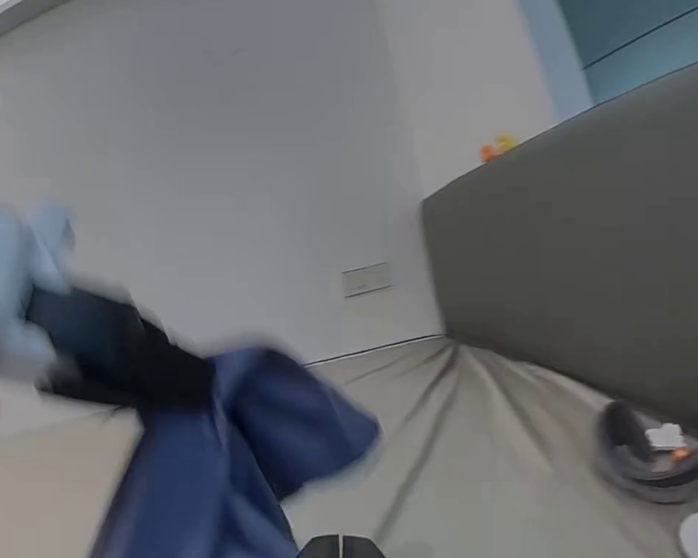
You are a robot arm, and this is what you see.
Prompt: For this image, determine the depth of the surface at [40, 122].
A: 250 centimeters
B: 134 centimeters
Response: B

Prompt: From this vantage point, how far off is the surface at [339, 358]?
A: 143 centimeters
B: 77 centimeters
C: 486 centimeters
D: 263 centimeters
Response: A

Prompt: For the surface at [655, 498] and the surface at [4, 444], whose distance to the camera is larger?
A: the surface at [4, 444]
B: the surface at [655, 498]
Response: A

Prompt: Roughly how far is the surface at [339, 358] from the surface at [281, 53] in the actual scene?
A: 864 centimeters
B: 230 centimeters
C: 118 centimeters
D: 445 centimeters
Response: C

